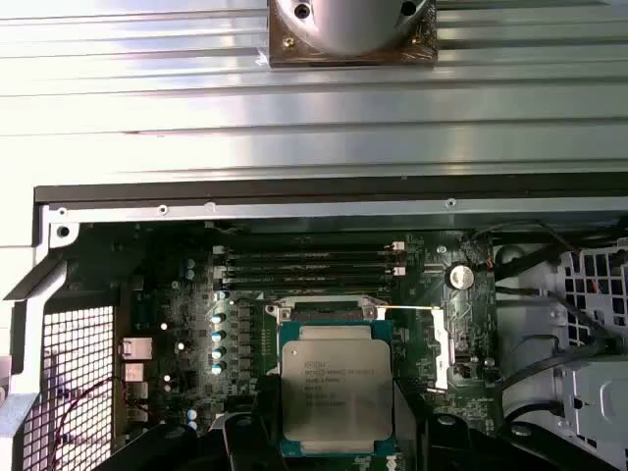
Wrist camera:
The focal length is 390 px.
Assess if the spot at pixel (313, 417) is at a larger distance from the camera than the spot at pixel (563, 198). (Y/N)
N.
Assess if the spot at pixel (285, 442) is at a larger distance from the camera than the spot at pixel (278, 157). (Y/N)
N.
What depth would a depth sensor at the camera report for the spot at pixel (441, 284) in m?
0.328
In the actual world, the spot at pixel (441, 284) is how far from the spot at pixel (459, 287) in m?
0.015
